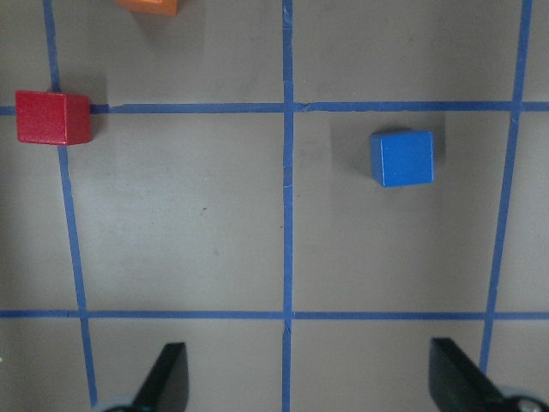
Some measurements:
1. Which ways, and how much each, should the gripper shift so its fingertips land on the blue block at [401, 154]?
Right by 103 mm, up by 84 mm and forward by 225 mm.
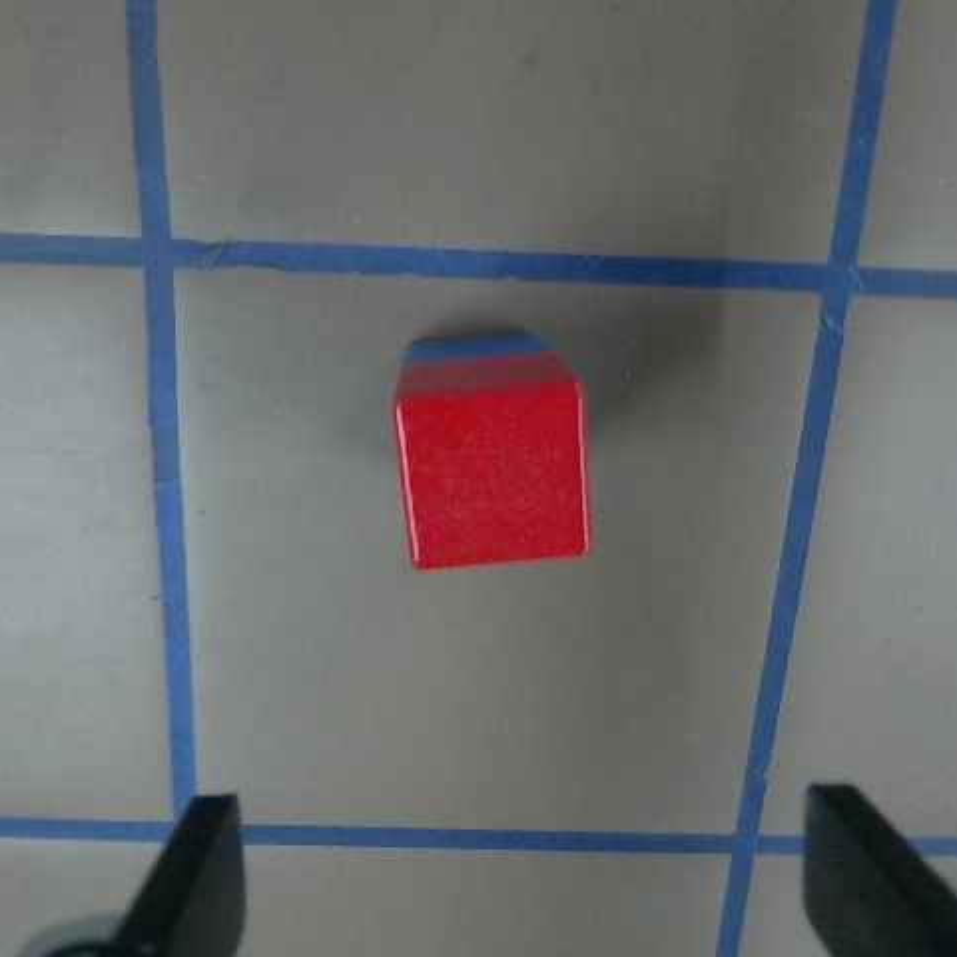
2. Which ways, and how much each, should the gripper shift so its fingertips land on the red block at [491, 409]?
Left by 2 mm, up by 68 mm and forward by 89 mm.
